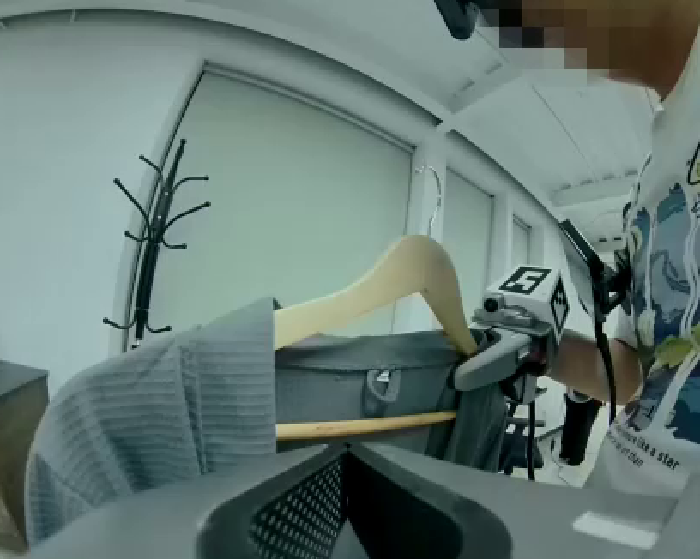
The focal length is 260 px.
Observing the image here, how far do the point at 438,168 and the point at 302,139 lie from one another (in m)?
0.91

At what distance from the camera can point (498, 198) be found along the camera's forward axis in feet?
6.89

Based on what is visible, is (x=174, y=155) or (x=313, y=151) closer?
(x=174, y=155)

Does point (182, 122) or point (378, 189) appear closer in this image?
point (182, 122)

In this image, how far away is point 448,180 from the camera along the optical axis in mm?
1938

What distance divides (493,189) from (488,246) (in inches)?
19.50

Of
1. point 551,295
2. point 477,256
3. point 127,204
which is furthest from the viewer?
point 477,256

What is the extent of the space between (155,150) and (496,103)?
1.95m

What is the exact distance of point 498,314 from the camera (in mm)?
271

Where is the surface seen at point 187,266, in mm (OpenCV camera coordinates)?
(-804, -83, 1176)

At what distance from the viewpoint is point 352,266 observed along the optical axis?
61.38 inches

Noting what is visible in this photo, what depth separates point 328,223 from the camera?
1.52 m

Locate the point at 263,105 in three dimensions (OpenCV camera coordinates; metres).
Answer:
(-0.506, -1.058, 1.403)

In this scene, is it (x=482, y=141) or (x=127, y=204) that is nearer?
(x=127, y=204)

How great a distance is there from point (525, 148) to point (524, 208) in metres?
0.57

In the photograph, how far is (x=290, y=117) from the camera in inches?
57.80

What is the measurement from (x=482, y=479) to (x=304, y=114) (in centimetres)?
184.7

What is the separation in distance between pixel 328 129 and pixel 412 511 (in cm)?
183.5

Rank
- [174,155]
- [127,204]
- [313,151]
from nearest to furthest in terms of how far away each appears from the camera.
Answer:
[127,204], [174,155], [313,151]

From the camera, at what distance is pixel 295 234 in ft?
4.69

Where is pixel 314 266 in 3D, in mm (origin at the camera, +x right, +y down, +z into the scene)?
(-197, -75, 1459)

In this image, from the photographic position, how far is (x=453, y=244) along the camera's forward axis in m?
1.91

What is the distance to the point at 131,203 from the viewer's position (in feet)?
3.08
